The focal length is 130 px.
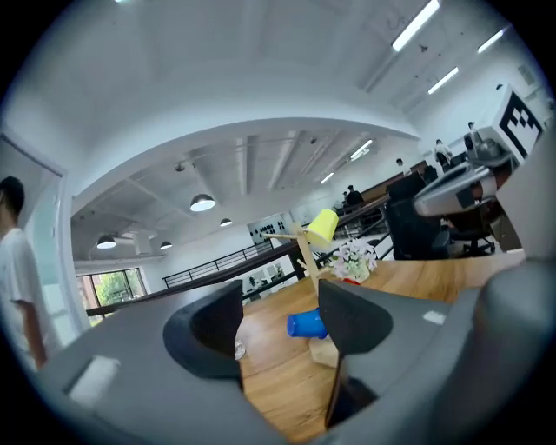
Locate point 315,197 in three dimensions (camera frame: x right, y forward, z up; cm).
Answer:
(227.8, 797.9, 126.9)

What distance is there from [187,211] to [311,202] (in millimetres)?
6733

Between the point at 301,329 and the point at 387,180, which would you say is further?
the point at 387,180

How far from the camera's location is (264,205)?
276.81 inches

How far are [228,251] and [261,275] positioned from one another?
2110mm

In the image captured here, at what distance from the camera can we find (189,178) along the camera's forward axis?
340.6 centimetres

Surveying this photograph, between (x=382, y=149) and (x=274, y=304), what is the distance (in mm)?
7202

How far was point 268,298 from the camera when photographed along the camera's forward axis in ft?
2.20

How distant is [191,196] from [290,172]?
14.163ft

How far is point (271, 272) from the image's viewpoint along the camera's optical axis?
6551mm

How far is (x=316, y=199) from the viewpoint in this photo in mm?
7982

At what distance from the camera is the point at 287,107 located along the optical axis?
1193 millimetres

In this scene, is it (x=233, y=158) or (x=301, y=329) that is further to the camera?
(x=233, y=158)

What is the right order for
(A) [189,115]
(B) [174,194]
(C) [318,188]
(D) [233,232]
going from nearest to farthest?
1. (A) [189,115]
2. (B) [174,194]
3. (D) [233,232]
4. (C) [318,188]

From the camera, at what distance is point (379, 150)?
4815 millimetres

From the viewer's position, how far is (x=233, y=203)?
653.2 centimetres

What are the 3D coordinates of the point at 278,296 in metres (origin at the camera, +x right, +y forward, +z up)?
(-0.006, 0.652, -0.434)

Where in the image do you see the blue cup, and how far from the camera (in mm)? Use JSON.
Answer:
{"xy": [307, 324], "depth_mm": 218}
